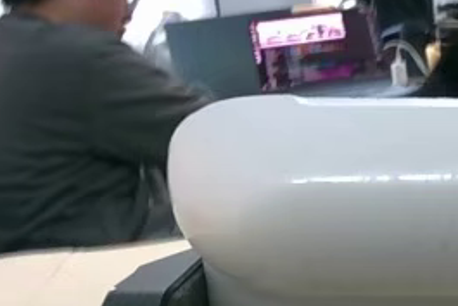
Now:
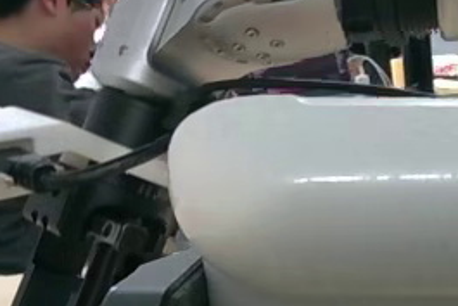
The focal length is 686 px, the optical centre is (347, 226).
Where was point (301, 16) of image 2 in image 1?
moved
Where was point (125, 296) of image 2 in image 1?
on the gripper
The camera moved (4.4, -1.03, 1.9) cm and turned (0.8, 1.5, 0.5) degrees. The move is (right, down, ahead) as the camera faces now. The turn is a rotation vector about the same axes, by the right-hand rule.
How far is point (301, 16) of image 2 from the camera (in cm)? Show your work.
Same point in image 1: it moved, so can't triangulate
Depth by eye ≈ 28.4 cm
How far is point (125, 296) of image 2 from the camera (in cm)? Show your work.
Same point in image 1: it moves with the camera, so can't triangulate
Depth by eye ≈ 8.0 cm
